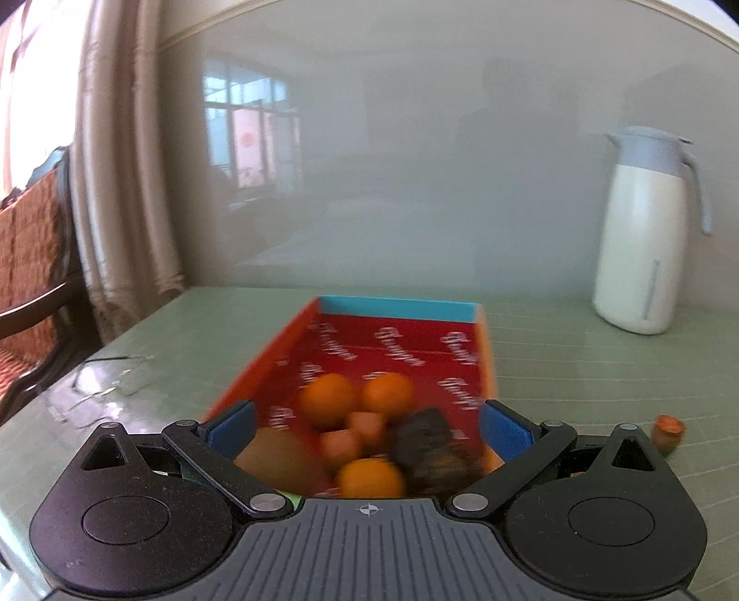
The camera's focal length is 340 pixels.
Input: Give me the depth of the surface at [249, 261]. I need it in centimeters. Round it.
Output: 61
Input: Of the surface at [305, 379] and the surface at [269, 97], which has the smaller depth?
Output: surface at [305, 379]
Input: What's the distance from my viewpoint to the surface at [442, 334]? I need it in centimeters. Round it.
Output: 35
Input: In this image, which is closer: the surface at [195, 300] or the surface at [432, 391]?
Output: surface at [432, 391]
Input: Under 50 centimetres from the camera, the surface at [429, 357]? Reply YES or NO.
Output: YES
